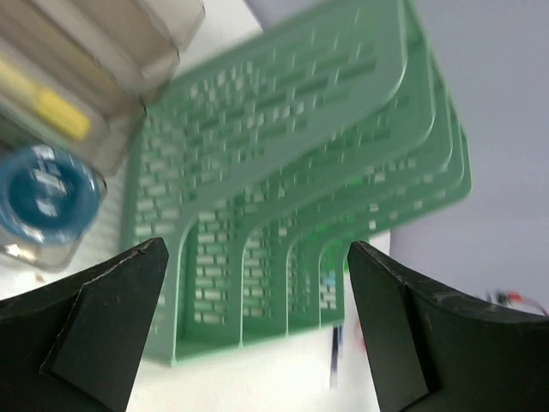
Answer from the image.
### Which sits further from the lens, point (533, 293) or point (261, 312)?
point (533, 293)

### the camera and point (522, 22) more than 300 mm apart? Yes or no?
yes

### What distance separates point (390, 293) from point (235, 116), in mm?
approximately 193 mm

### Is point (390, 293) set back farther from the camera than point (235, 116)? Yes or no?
no

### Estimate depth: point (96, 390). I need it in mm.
approximately 92 mm

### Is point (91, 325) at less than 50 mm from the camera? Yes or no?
no

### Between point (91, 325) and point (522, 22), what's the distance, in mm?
approximately 656 mm

